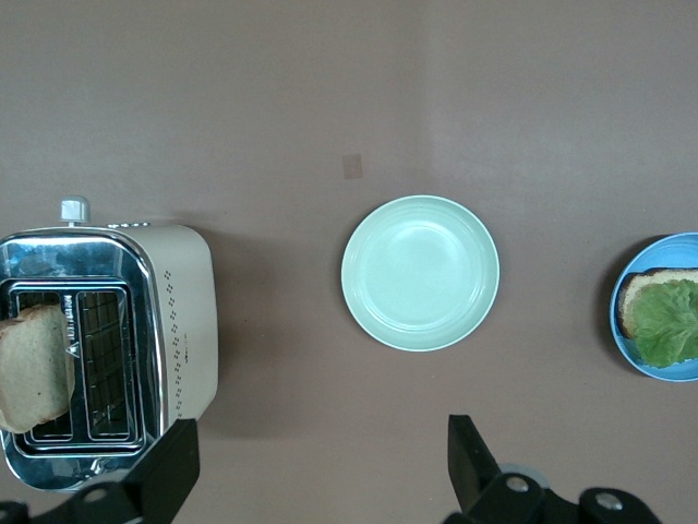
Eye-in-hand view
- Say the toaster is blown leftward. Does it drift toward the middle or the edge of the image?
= the edge
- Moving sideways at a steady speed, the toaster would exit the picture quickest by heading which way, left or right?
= left
